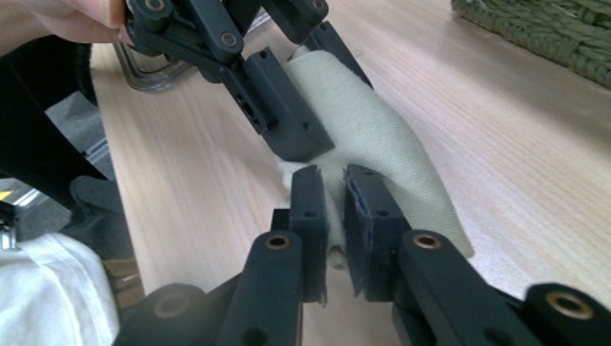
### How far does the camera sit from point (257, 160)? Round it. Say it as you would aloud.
Six inches.

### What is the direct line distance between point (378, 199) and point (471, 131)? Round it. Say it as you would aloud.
Three inches.

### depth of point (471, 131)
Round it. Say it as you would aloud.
Five inches.

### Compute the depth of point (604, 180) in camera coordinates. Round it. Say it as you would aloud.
Four inches.

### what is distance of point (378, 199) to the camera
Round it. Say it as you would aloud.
Three inches.

